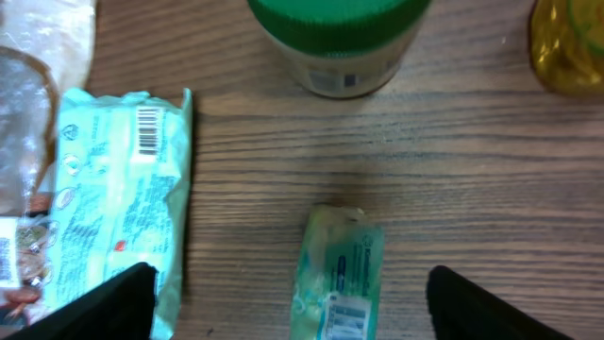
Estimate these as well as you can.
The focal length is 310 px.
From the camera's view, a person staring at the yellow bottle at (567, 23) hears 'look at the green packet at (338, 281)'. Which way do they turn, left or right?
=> Left
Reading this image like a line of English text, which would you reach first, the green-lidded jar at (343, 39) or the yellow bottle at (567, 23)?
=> The green-lidded jar
